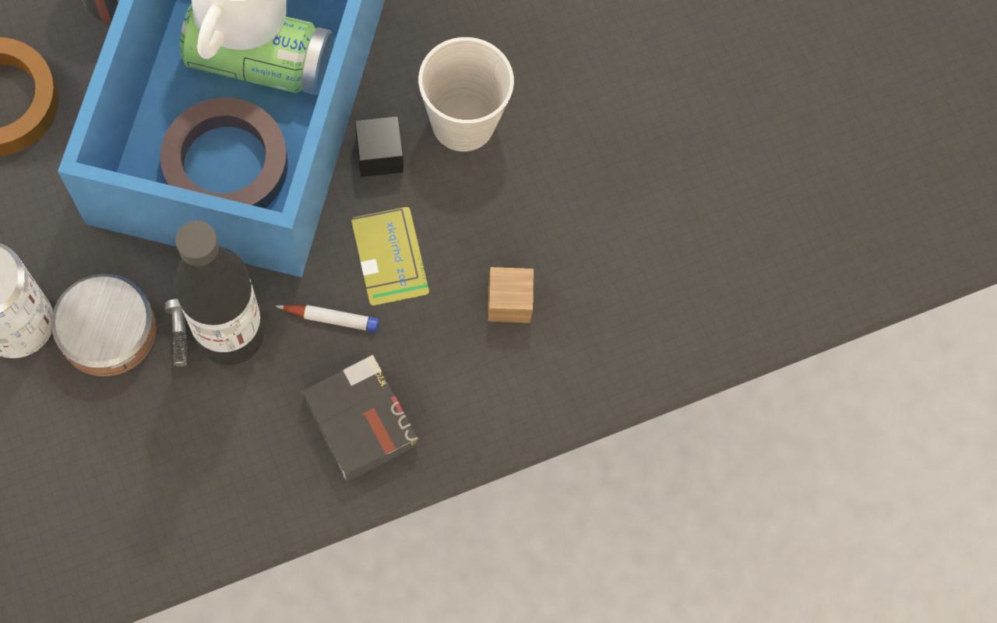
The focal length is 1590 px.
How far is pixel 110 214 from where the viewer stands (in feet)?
4.55

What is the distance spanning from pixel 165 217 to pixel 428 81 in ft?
0.86

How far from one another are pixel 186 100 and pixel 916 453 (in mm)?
1259

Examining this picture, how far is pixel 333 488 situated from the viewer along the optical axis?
1.37m

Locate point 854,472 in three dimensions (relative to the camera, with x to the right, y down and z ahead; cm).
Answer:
(50.5, 22.8, 226.0)

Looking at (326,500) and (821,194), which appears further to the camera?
(821,194)

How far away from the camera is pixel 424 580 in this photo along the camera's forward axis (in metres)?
2.18

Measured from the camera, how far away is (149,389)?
1.39m

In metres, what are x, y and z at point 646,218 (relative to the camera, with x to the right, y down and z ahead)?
(0.136, -0.085, 1.459)

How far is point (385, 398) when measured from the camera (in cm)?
136.4

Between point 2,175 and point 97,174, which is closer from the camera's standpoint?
point 97,174

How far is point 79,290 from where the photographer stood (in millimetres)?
1373

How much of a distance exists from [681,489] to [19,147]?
44.39 inches

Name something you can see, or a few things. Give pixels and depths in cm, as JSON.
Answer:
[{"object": "cube", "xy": [510, 294], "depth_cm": 138.9}, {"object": "mug", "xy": [237, 23], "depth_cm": 137.4}]

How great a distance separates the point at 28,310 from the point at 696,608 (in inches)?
45.98

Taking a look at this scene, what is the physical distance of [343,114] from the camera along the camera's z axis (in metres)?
1.44

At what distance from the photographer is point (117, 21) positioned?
1.36 meters

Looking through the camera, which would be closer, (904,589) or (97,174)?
(97,174)
